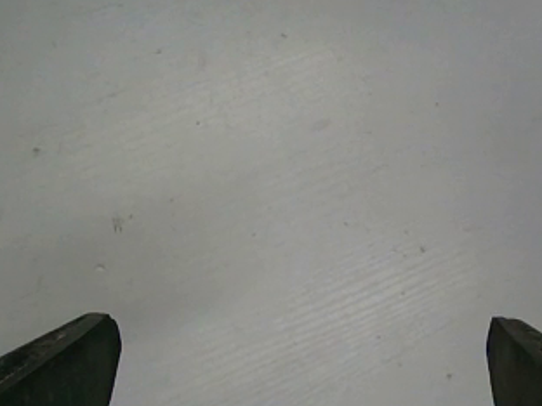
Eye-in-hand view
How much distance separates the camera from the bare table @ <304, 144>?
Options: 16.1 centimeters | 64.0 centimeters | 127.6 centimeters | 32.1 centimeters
32.1 centimeters
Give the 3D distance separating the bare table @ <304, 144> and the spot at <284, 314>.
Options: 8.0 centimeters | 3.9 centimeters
8.0 centimeters
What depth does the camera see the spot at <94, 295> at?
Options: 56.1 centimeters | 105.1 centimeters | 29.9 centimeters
29.9 centimeters
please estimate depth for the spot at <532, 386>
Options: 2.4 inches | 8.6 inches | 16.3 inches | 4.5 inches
4.5 inches
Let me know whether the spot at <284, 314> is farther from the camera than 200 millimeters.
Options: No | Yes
Yes
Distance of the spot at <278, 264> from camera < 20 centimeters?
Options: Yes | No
No
